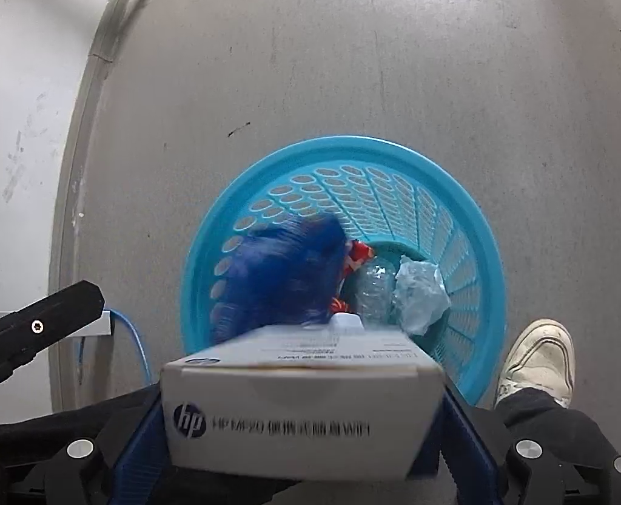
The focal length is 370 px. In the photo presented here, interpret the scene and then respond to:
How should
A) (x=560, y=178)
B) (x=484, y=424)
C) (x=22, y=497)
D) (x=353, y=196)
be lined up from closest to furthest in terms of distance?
(x=22, y=497)
(x=484, y=424)
(x=353, y=196)
(x=560, y=178)

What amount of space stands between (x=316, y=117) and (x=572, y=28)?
19.54 inches

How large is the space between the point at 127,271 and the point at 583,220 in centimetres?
79.6

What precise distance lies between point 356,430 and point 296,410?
15mm

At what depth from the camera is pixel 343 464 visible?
7.9 cm

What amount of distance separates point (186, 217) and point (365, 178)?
1.375 ft

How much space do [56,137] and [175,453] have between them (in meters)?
0.902

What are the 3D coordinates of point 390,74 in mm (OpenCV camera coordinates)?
(128, -287, 544)

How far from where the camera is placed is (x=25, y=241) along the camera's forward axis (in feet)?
2.072

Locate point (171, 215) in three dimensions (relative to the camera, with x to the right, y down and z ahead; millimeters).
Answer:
(-257, -71, 659)

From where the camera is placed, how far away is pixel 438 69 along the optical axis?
51.6cm

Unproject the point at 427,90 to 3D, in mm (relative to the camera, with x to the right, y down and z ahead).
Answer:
(180, -253, 519)

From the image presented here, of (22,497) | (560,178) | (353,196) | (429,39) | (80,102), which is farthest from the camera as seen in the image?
(80,102)

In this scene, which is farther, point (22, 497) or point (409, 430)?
point (409, 430)

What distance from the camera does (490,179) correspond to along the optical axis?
0.471 m

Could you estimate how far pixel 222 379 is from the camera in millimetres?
81

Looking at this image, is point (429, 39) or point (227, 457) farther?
point (429, 39)

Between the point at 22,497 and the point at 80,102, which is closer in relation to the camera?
the point at 22,497

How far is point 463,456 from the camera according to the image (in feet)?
0.244

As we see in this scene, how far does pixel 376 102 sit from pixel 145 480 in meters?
0.575

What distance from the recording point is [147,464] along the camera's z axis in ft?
0.237

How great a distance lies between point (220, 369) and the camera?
82mm

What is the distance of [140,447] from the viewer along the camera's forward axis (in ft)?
0.228
